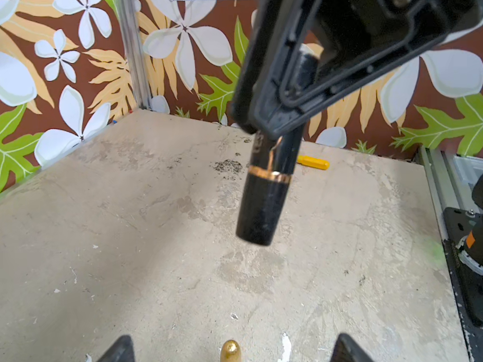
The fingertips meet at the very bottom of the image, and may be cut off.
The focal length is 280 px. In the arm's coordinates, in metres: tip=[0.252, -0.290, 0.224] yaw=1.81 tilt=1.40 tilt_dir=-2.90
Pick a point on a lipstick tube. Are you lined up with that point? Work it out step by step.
Lipstick tube: pixel (262, 206)
Spot straight below the gripper: below the image
Offset right in the image ≈ 0.010 m
Offset up in the image ≈ 0.047 m
Image right, in the arm's axes = (cos(yaw), sin(yaw)) = (cos(1.81), sin(1.81)) = (-0.237, 0.972)
Image up, in the arm's axes = (-sin(yaw), cos(yaw)) = (-0.972, -0.237)
Move = offset right × image right + offset up × image up = 0.010 × (-0.237, 0.972) + 0.047 × (-0.972, -0.237) = (-0.048, -0.001) m
Goal = tip + move = (0.252, -0.290) + (-0.048, -0.001) = (0.204, -0.291) m
Length of the move = √((-0.048)² + (-0.001)²) = 0.048 m
Lined up (within 0.02 m)? 0.048 ≥ 0.02, so no
